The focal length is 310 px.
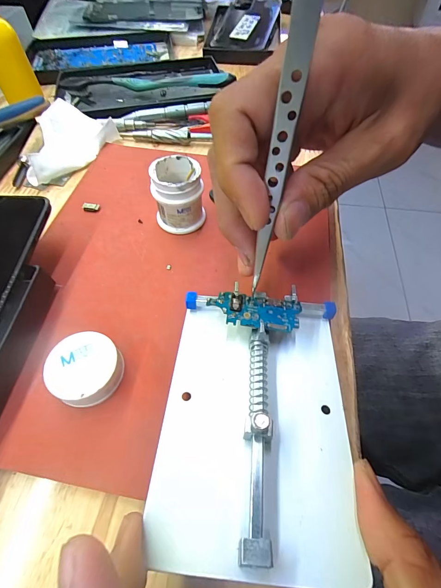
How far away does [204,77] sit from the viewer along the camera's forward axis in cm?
31.0

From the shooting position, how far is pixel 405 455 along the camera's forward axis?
0.30 meters

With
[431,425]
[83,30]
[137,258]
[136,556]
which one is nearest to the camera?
[136,556]

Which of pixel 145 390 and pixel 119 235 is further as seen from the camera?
pixel 119 235

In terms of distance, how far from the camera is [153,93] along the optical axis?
325 millimetres

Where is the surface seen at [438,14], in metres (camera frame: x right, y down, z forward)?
(0.863, -1.105, 1.210)

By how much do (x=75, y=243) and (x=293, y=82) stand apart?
167mm

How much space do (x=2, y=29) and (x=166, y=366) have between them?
323 mm

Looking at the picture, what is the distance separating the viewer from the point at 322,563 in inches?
4.13

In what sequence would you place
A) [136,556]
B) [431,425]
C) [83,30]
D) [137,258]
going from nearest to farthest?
[136,556] < [137,258] < [431,425] < [83,30]

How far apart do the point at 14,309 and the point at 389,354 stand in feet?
1.02

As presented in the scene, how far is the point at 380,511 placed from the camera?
108 mm

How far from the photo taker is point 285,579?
0.10 m

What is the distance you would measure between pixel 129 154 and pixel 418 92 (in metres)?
0.22

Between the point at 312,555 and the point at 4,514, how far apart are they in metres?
0.13

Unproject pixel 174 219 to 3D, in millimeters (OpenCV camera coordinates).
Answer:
(-31, -50, 205)

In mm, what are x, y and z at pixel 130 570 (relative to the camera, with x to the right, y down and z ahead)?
(-28, 87, 96)

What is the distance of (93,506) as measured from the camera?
0.13 meters

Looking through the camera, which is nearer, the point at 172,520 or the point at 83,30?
the point at 172,520

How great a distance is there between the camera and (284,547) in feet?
0.35

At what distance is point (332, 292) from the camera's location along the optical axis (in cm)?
19.9

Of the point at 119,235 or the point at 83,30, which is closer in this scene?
the point at 119,235

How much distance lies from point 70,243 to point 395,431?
1.074ft
